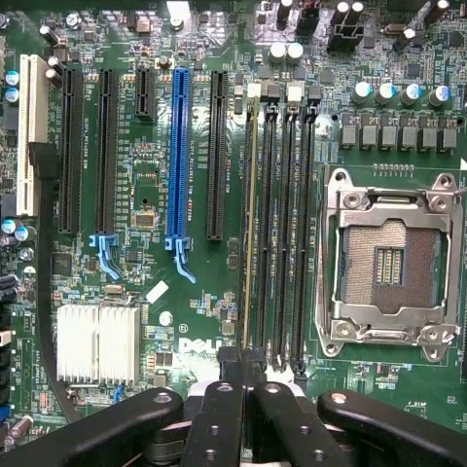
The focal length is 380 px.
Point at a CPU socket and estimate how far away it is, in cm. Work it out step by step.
Pixel: (390, 242)
Edge pixels: (386, 343), (393, 190)
Apparent size = √((393 - 386)² + (343 - 190)²) = 153 px
Physical size ≈ 8.2 cm
Depth = focal length × physical size / apparent size = 380 × 8.2 / 153 = 20.4 cm
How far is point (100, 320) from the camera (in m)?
0.21
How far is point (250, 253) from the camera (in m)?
0.21
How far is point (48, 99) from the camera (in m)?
0.21
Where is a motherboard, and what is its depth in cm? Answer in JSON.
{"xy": [265, 161], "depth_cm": 20.5}
